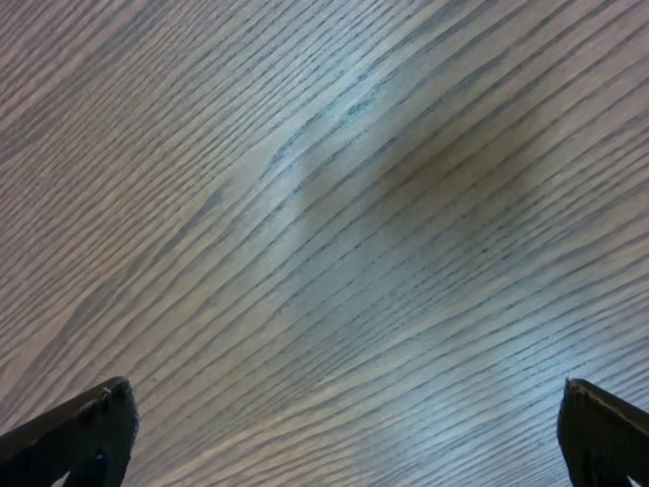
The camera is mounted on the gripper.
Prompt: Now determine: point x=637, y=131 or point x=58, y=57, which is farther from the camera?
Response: Point x=58, y=57

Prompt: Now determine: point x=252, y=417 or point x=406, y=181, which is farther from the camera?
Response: Point x=252, y=417

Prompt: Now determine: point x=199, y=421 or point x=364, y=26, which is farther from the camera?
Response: Point x=199, y=421

